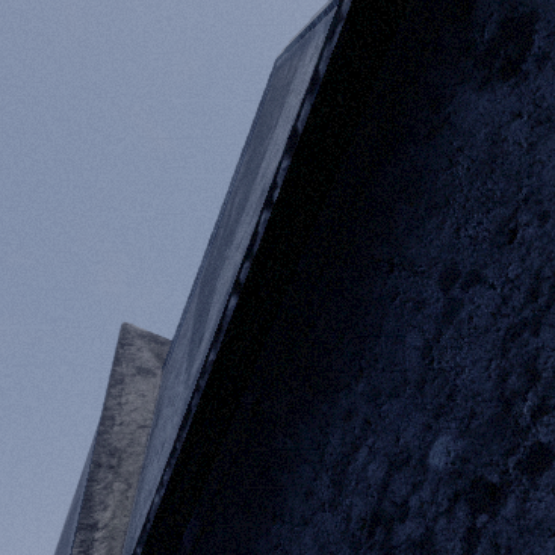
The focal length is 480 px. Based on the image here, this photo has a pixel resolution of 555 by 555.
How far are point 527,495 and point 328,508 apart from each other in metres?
1.17

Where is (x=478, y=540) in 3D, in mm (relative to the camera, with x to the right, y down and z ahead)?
(1006, 1317, 2250)

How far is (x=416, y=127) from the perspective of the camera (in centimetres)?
258

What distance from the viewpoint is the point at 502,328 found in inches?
87.8

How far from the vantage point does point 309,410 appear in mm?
2939

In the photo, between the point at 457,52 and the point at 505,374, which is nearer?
the point at 505,374

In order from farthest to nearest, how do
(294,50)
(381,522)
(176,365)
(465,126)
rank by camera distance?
(176,365), (294,50), (381,522), (465,126)

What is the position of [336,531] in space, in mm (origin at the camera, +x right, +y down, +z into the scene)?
(356, 1502, 2775)

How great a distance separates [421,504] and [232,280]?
8.24ft

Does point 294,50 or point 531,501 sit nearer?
point 531,501

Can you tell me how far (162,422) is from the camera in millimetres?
6113

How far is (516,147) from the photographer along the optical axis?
2237 millimetres

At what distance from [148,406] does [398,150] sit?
690cm

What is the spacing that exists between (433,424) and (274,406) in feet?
3.53

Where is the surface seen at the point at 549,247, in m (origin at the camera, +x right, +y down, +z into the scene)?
(1.28, -0.14, 2.11)

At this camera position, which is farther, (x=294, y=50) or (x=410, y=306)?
(x=294, y=50)

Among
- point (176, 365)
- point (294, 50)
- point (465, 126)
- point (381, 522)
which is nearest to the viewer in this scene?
point (465, 126)

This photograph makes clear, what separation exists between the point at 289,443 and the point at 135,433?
5.16 m

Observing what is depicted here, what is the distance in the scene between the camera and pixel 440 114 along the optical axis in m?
2.49

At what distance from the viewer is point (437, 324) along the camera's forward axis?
2.44m

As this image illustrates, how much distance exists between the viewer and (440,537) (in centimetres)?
237

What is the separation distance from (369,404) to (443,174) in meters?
1.33

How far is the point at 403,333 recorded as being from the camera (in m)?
2.57
